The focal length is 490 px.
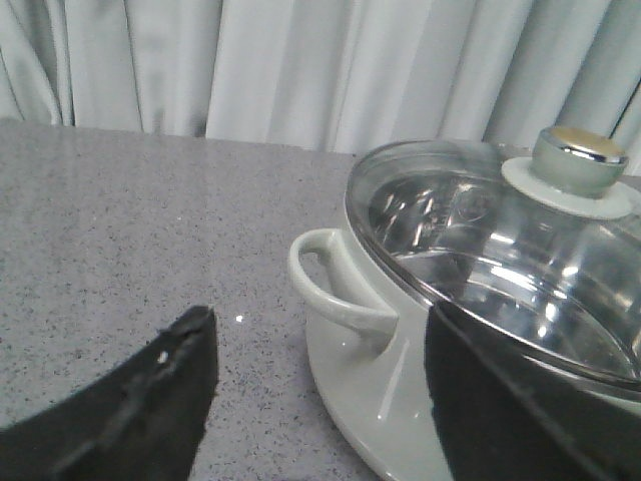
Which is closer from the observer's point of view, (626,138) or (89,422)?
(89,422)

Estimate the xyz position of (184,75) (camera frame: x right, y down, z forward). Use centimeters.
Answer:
(-16.4, -17.4, 59.7)

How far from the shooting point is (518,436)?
7.1 cm

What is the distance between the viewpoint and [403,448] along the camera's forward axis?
0.243 meters

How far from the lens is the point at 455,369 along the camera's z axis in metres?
0.094

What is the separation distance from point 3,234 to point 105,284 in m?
0.108

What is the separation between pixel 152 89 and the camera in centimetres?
60.8

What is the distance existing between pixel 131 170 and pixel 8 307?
0.733ft

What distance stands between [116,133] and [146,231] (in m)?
0.216

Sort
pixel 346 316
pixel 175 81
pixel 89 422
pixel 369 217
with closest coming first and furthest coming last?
pixel 89 422, pixel 346 316, pixel 369 217, pixel 175 81

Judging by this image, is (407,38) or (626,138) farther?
(626,138)

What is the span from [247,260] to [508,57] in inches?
18.17

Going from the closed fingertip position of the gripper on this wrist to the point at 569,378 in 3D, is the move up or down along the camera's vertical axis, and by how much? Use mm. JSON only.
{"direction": "down", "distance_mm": 29}

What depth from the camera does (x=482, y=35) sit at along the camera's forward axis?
0.658m

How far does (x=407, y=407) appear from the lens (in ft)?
0.769

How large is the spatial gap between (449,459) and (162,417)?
5.7 centimetres

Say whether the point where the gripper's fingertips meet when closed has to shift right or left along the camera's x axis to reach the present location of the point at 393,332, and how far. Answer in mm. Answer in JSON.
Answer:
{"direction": "right", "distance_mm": 34}

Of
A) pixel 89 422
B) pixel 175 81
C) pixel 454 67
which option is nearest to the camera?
pixel 89 422

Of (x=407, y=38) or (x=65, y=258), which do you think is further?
(x=407, y=38)

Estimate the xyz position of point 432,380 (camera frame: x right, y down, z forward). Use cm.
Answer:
(2.4, 3.4, 10.5)

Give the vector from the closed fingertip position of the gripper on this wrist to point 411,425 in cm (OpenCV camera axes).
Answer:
(4.3, 6.4, 12.0)

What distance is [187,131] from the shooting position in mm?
640

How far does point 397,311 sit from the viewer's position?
0.226 m

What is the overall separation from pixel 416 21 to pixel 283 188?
0.262 metres

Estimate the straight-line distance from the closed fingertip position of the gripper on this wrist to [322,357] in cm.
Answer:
18.0

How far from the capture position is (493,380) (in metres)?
0.085

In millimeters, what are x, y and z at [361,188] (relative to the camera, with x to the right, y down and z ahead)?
(25, -20, 308)
